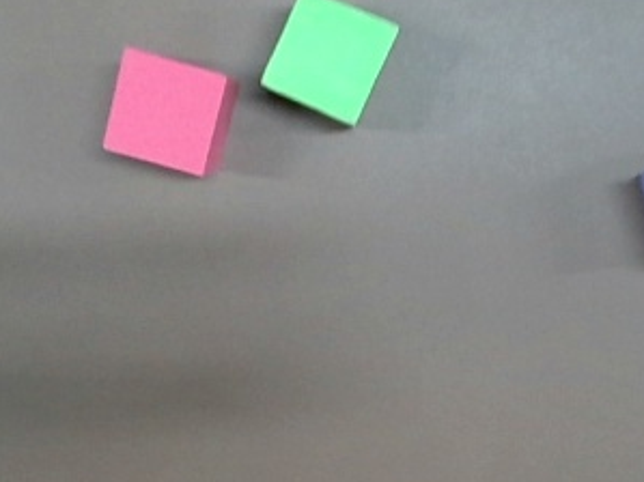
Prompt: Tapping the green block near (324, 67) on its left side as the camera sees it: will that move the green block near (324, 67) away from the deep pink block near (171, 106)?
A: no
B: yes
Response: B

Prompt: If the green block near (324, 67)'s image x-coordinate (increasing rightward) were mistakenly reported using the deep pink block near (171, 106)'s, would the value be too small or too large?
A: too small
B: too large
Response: A

